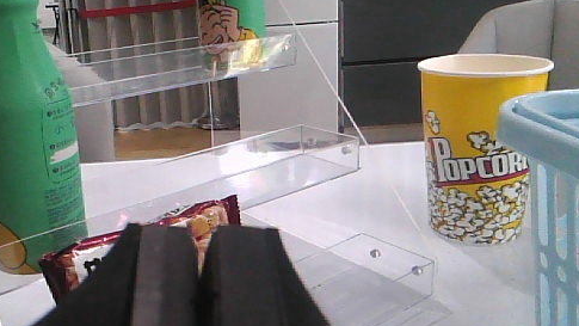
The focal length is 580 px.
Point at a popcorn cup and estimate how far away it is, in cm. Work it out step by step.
Pixel: (479, 142)
Edge pixels: (480, 245), (486, 54)
Size in the image = sqrt((486 - 480)^2 + (245 - 54)^2) = 191 px
True size ≈ 20.0 cm
Depth = focal length * true size / size in the image = 580 * 20.0 / 191 = 60.7 cm
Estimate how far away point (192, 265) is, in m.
0.102
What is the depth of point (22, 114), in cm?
35.6
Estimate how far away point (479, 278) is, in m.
0.531
